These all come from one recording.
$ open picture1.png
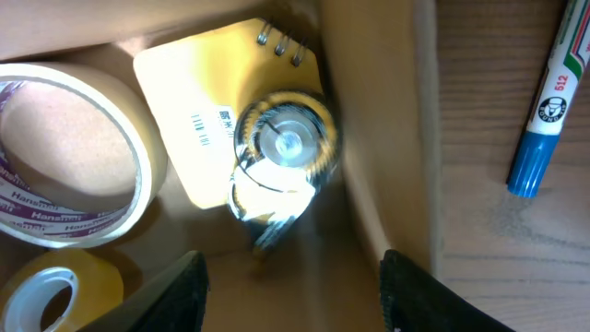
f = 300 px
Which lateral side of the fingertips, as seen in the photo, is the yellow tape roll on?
Left
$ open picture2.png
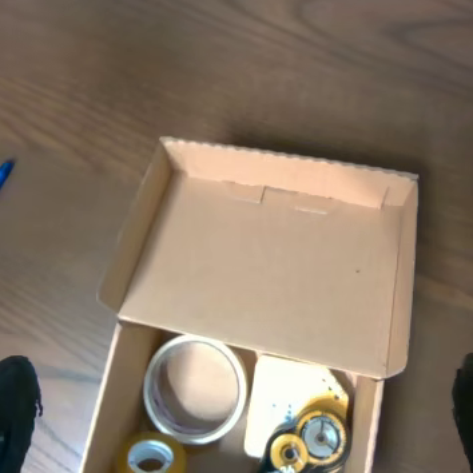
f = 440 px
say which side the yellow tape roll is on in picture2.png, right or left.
Left
